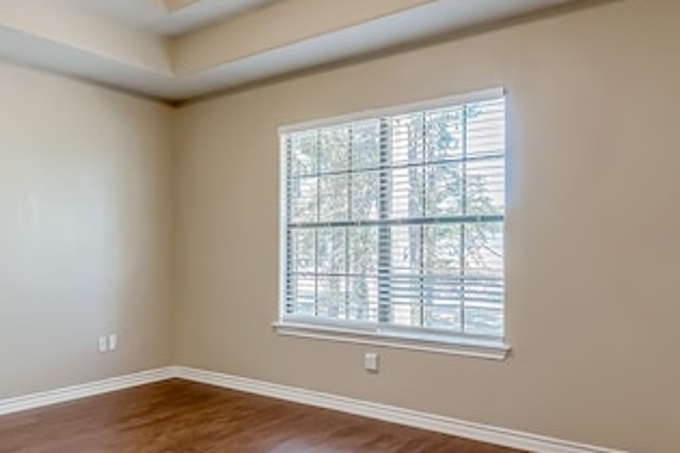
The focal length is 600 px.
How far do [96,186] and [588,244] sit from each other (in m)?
3.63

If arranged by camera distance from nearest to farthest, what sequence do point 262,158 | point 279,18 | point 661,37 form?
1. point 661,37
2. point 279,18
3. point 262,158

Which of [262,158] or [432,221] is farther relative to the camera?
[262,158]

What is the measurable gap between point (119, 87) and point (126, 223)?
3.84 ft

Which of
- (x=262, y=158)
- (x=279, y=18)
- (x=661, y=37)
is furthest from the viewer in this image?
(x=262, y=158)

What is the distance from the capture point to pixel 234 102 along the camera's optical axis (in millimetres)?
5124

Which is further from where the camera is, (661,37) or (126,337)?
(126,337)

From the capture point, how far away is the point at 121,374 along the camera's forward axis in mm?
4931

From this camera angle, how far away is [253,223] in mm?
4990

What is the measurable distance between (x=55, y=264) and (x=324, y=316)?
2165mm

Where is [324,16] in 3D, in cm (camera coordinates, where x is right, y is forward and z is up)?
(-12, 389, 136)

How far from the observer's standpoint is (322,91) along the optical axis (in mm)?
4648

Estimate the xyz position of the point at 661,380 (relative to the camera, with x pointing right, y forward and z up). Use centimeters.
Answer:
(163, 339, -80)

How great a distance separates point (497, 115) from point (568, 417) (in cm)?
184

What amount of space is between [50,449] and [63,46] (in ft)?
8.61

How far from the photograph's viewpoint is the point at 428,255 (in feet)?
13.8

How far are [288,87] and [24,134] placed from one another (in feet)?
6.82

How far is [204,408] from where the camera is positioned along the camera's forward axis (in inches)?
171

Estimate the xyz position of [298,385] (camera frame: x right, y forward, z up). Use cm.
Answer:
(-35, 468, -124)

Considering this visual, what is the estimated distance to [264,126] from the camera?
16.2ft

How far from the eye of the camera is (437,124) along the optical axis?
4.19 m

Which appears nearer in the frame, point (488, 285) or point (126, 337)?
point (488, 285)

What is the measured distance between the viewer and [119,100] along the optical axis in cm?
496
